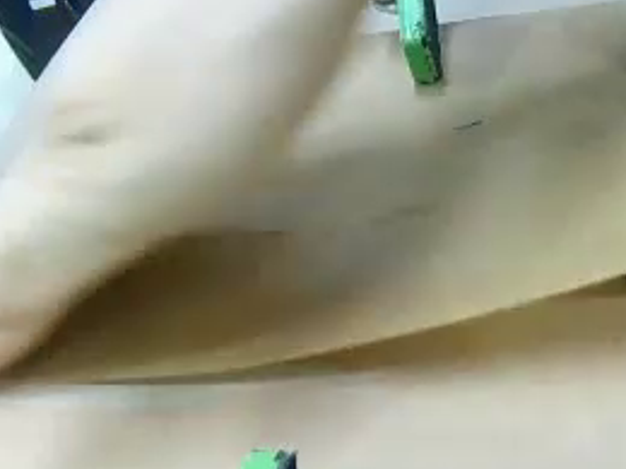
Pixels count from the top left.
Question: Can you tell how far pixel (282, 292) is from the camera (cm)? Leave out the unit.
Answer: 22.0

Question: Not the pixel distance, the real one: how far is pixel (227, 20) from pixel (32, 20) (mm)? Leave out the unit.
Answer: 1855

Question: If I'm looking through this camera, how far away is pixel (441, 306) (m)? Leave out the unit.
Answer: 0.196

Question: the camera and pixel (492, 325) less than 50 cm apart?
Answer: Yes

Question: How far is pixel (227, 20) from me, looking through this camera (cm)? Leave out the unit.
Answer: 16.4

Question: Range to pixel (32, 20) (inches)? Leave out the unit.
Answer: 73.2

